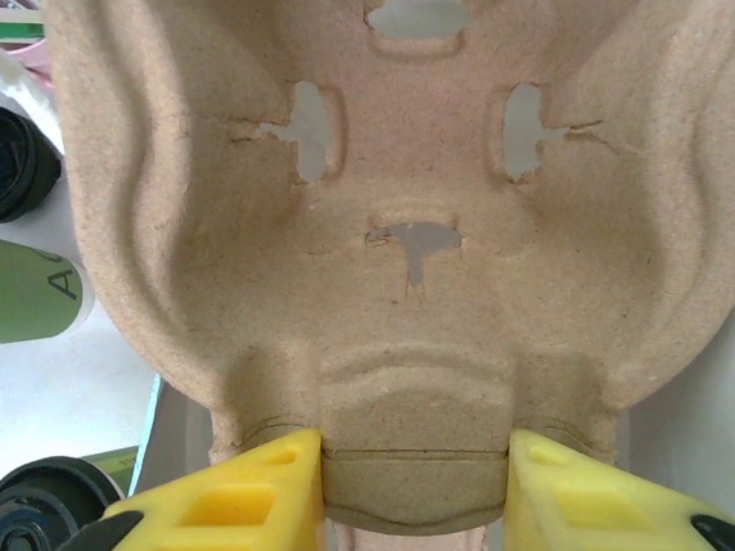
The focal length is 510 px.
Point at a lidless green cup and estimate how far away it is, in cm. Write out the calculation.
Location: (46, 297)
Endpoints: (46, 252), (46, 337)
Apparent size = 337 − 252 = 85 px
Real size ≈ 6.3 cm
Depth = focal length × real size / apparent size = 510 × 6.3 / 85 = 37.8 cm
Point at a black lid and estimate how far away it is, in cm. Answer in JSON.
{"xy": [53, 496], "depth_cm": 25.5}
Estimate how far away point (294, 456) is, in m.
0.08
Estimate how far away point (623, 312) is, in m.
0.08
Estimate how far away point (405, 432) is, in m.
0.08
